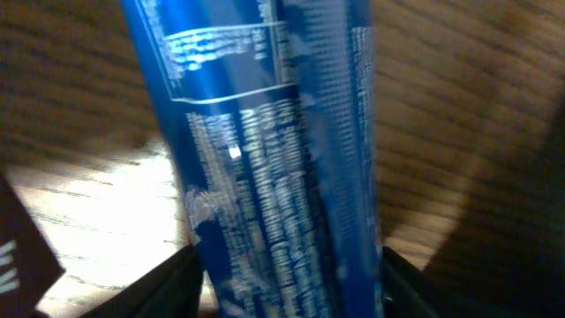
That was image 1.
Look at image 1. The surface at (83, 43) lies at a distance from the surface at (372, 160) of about nine centimetres.
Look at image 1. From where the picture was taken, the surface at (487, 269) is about eleven centimetres away.
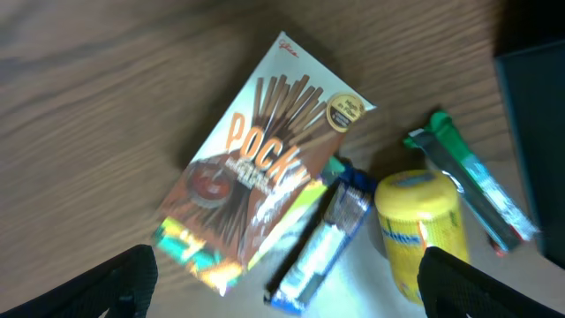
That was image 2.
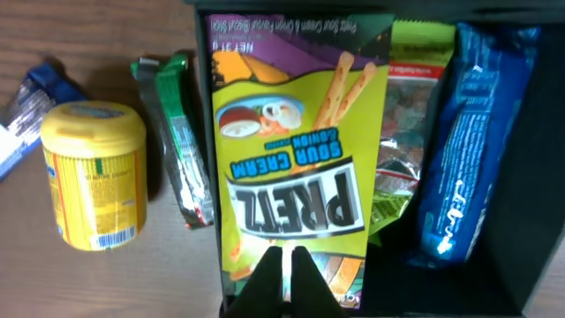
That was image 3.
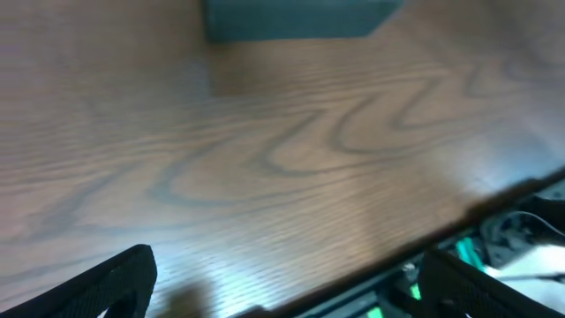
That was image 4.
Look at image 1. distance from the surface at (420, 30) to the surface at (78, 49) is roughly nine centimetres
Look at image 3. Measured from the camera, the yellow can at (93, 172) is seventeen centimetres away.
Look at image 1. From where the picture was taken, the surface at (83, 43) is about seven centimetres away.
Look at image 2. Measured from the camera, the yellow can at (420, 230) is nineteen centimetres away.
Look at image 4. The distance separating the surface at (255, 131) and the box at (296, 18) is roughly thirteen centimetres.
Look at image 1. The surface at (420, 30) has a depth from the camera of eight centimetres.
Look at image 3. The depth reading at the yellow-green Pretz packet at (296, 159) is fourteen centimetres.
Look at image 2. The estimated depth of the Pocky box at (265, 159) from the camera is nineteen centimetres.
